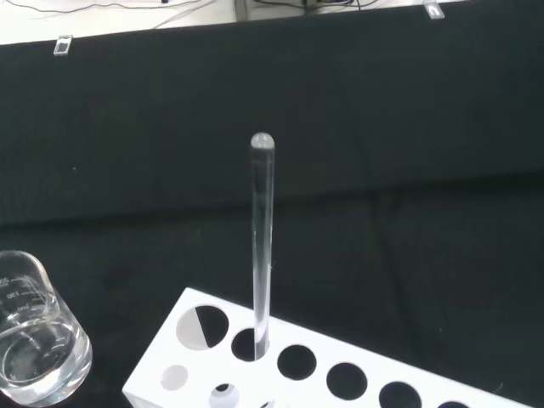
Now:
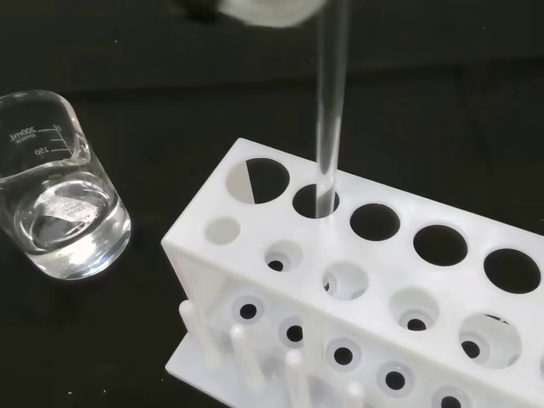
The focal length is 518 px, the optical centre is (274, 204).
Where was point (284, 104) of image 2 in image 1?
[227, 226]
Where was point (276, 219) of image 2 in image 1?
[218, 364]
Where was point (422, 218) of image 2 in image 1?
[334, 358]
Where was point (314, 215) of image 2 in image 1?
[252, 355]
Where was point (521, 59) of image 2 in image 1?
[424, 181]
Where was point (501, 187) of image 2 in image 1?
[409, 300]
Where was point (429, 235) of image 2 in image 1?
[340, 371]
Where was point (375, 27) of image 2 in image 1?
[304, 152]
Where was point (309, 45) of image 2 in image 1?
[248, 169]
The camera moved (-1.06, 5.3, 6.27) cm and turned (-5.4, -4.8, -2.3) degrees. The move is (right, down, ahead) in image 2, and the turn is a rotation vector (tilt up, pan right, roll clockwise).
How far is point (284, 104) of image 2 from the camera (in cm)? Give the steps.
In image 1: (227, 226)
Lens distortion: small
Without the rotation = (227, 226) rotated by (5.4, 4.8, 2.3) degrees = (271, 176)
Parallax in y = 176 - 104 = 72 px
Pixels from centre = 176 - 204 = -28 px
Depth = (focal length * move down - pixels from centre * move ahead) / parallax = (518 * 5.3 - (-28) * 6.27) / 72 = (2745.4 - (-175.56)) / 72 = 2920.96 / 72 = 40.6 cm
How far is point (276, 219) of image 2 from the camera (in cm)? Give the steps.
In image 1: (218, 364)
Lens distortion: small
Without the rotation = (218, 364) rotated by (5.4, 4.8, 2.3) degrees = (257, 310)
Parallax in y = 310 - 219 = 91 px
Pixels from centre = 310 - 204 = 106 px
Depth = (focal length * move down - pixels from centre * move ahead) / parallax = (518 * 5.3 - 106 * 6.27) / 91 = (2745.4 - 664.62) / 91 = 2080.78 / 91 = 22.9 cm
